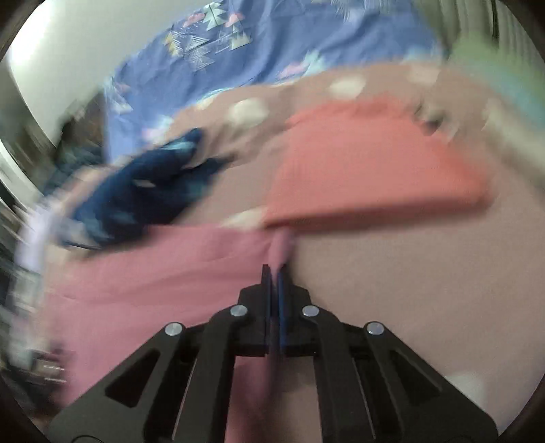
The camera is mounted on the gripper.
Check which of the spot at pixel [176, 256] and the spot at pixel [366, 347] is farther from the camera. I'd go with the spot at pixel [176, 256].
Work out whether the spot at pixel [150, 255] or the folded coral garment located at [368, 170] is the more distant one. Looks like the spot at pixel [150, 255].
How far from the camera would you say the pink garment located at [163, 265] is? The camera is 164 millimetres from the pink garment located at [163, 265].
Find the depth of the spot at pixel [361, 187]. About 136 millimetres from the camera.
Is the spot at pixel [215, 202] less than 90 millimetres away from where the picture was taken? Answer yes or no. no
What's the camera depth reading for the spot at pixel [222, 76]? Looks like 607 millimetres.
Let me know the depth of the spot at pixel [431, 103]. Maybe 242 millimetres.
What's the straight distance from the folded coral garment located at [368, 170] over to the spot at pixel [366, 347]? Somewhere around 128 millimetres.
